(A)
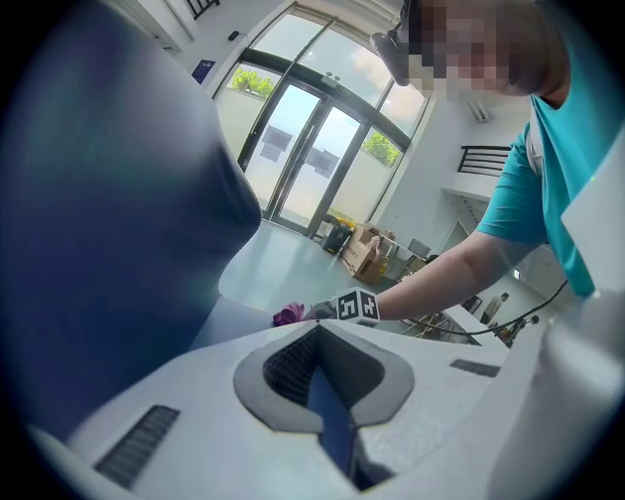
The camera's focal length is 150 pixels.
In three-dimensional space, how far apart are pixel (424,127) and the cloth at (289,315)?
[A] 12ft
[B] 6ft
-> [A] 12ft
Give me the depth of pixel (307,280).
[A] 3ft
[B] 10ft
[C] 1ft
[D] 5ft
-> [D] 5ft
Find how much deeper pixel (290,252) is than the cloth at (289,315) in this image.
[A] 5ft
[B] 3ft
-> [A] 5ft
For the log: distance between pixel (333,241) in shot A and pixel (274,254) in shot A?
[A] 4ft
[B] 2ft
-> [A] 4ft
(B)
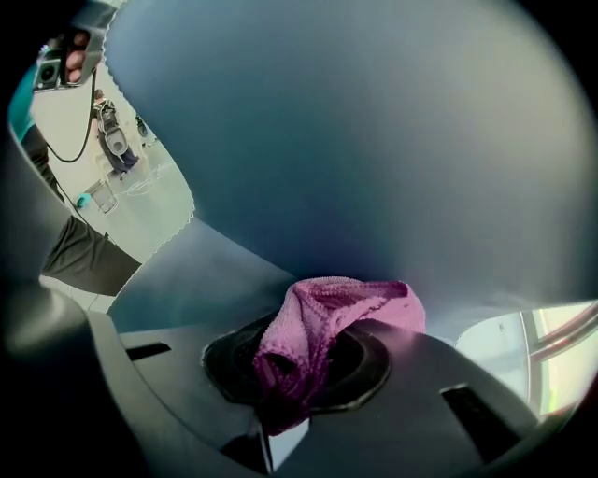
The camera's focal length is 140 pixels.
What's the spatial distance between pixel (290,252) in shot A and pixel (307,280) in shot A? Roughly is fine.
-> 2ft
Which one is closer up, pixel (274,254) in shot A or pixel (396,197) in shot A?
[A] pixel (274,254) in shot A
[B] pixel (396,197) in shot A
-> [A] pixel (274,254) in shot A
